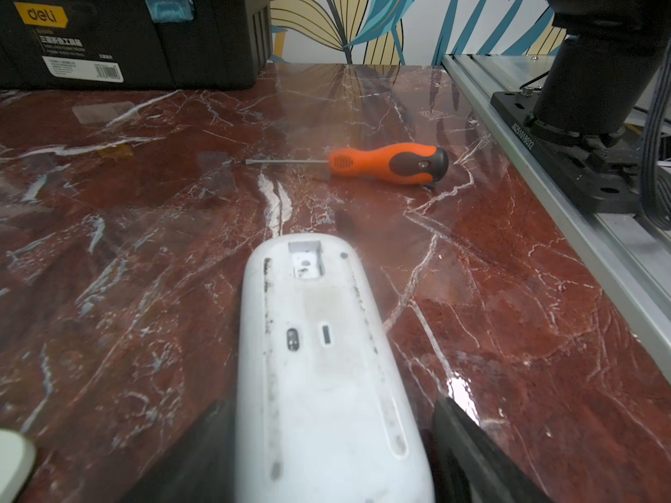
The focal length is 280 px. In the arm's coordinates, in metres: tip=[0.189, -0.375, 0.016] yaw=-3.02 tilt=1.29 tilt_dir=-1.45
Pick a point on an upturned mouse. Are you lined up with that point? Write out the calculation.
Upturned mouse: at (317, 332)
Spot straight below the gripper: (331, 408)
Error right in the image ~ -0.004 m
Error up in the image ~ 0.018 m
Image right, in the arm's axes = (cos(yaw), sin(yaw)) = (cos(-3.02), sin(-3.02)) = (-0.993, -0.121)
Image up, in the arm's axes = (-sin(yaw), cos(yaw)) = (0.121, -0.993)
Move = error right * image right + error up * image up = -0.004 * (-0.993, -0.121) + 0.018 * (0.121, -0.993) = (0.006, -0.017) m
Goal = tip + move = (0.189, -0.375) + (0.006, -0.017) = (0.195, -0.392) m
Length of the move = sqrt(0.006**2 + (-0.017)**2) = 0.018 m
Lined up (within 0.02 m)? 0.018 < 0.02, so yes
